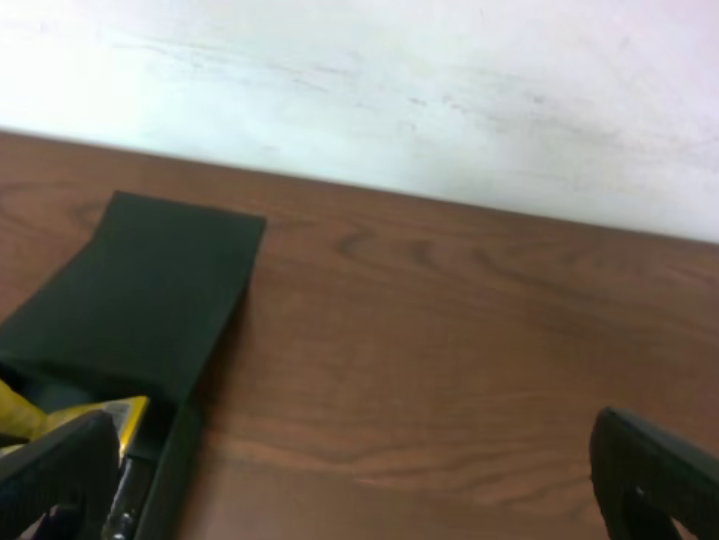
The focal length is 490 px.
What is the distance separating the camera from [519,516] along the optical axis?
47.3 cm

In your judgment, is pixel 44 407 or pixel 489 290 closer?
pixel 44 407

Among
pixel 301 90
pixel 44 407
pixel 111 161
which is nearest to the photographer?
pixel 44 407

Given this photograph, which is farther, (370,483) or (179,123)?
(179,123)

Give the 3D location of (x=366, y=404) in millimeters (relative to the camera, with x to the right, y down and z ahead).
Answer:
(6, 141, 512)

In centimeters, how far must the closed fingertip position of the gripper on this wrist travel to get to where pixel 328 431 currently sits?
42.3

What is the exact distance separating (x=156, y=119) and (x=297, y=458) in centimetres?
44.9

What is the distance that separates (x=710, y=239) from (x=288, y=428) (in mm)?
587

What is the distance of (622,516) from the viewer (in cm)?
8.5

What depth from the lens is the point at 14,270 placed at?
55.1cm

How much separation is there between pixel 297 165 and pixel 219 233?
0.458 ft

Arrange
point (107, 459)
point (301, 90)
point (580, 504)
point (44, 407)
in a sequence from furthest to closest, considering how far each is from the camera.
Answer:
1. point (301, 90)
2. point (580, 504)
3. point (44, 407)
4. point (107, 459)

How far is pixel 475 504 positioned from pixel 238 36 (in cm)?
52.9

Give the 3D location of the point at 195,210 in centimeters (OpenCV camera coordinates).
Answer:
(-20.7, -7.4, 60.6)

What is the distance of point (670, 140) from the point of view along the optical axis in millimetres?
524

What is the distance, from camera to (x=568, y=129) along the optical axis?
533 millimetres

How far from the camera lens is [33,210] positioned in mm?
591

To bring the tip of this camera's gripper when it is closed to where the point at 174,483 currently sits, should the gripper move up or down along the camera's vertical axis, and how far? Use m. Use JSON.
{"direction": "down", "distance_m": 0.154}

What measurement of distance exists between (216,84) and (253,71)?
0.174ft

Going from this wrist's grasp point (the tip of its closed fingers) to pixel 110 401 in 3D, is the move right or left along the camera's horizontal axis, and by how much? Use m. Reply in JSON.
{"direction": "left", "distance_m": 0.225}

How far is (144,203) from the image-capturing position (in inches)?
23.81

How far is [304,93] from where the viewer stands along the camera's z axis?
54.9 cm

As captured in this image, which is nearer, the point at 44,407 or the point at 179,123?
the point at 44,407

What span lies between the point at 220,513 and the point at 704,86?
0.613m

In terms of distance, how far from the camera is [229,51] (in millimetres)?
518

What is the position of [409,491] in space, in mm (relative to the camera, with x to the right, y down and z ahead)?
(48, 216, 476)

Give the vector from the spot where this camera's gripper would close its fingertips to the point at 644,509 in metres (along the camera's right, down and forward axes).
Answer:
(0.051, 0.006, -0.012)
